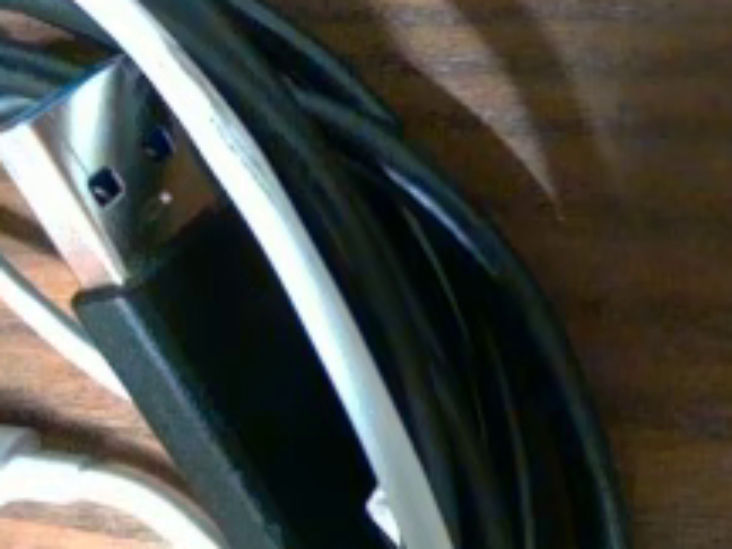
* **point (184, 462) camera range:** 9.8cm
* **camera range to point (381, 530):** 9.8cm
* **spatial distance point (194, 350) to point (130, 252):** 1.1cm
